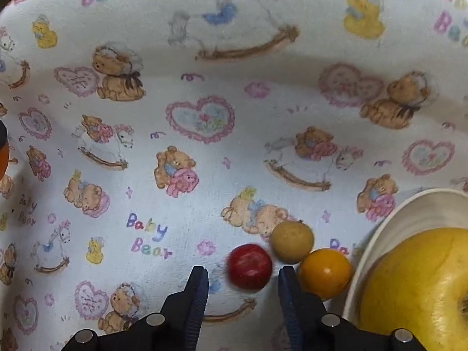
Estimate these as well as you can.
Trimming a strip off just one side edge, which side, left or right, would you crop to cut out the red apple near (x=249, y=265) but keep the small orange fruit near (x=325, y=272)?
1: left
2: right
1
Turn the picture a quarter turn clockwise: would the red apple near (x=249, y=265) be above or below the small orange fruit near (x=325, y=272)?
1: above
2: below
1
